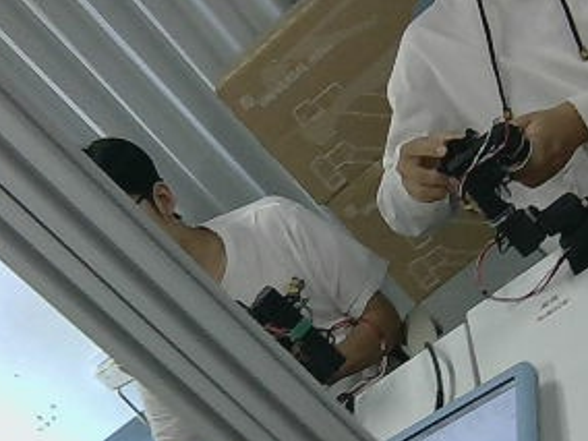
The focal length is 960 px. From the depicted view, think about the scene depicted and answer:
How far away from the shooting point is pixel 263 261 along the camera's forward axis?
1599mm

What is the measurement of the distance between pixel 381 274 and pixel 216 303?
3.845 feet

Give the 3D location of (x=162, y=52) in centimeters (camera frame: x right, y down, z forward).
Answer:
(-44.3, -56.7, 339.2)

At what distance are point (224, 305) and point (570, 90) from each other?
42.17 inches

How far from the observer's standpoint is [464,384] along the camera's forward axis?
1.143 metres

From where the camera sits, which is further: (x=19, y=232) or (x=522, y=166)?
(x=522, y=166)

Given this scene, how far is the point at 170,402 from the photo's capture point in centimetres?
51.0

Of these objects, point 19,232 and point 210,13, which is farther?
point 210,13

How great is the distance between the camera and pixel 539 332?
1113mm

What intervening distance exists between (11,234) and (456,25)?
1.171 metres

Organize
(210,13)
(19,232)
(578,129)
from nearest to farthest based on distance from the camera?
(19,232) → (578,129) → (210,13)

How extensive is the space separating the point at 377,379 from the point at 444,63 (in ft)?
1.756

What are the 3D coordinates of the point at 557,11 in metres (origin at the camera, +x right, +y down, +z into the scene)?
(0.401, -0.318, 1.462)

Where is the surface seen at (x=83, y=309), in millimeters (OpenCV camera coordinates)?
(-105, 45, 495)

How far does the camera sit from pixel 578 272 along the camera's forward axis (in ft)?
3.792

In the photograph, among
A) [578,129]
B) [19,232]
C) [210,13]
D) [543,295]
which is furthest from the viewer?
[210,13]

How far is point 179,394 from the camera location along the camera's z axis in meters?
0.508

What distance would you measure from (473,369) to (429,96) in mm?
560

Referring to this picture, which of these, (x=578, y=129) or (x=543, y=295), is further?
(x=578, y=129)

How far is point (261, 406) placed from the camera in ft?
1.670

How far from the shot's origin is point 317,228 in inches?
64.77

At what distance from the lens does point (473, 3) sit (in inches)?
60.13

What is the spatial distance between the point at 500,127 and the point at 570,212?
0.135 meters
